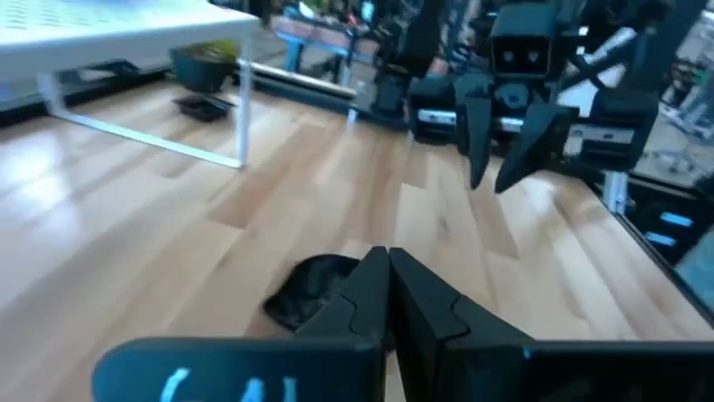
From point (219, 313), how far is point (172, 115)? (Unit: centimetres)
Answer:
35.3
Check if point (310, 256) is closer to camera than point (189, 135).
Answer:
yes
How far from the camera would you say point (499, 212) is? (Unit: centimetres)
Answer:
46.5
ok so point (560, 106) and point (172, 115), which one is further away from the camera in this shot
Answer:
point (172, 115)
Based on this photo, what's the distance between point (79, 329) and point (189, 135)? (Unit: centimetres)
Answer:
29.6
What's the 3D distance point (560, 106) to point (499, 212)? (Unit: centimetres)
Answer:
21.1
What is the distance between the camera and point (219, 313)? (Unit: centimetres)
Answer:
24.7
